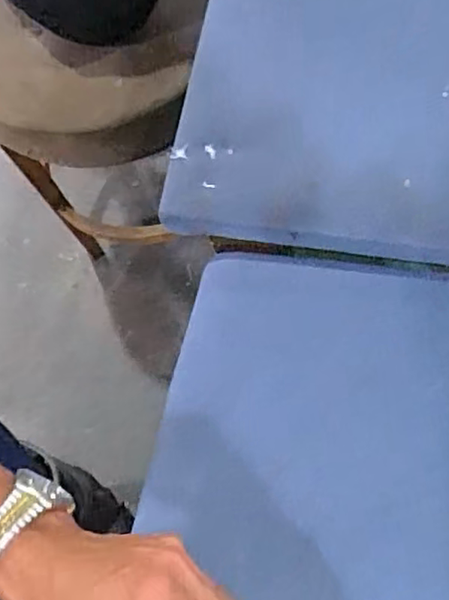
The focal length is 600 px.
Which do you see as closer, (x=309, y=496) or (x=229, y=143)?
(x=309, y=496)

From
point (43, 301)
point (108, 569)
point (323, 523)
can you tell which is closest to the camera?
point (108, 569)

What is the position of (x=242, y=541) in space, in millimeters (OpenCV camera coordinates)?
(17, 207, 510)

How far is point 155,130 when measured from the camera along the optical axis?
882mm

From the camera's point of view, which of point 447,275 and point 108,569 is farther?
point 447,275

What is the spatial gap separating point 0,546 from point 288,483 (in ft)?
0.848

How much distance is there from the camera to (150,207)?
147.0cm

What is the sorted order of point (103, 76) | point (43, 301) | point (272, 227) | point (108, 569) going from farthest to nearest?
1. point (43, 301)
2. point (103, 76)
3. point (272, 227)
4. point (108, 569)

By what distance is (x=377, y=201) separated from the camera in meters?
0.553

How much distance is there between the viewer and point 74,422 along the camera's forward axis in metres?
1.302

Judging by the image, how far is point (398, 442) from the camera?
0.520m

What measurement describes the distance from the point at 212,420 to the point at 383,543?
7.26 inches

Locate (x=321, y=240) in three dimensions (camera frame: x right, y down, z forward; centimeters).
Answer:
(9.4, -5.5, 56.2)

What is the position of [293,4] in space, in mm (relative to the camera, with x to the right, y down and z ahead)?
(75, -308, 632)

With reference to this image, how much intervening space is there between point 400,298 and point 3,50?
68.0 centimetres

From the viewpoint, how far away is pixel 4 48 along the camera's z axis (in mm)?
909

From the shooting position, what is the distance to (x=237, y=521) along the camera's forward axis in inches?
20.27

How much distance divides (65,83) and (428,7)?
1.681 ft

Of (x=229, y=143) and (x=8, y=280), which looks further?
(x=8, y=280)

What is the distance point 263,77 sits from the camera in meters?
0.613

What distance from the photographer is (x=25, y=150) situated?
3.030 feet

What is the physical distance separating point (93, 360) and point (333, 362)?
90.6cm

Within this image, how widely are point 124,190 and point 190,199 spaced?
92.9cm
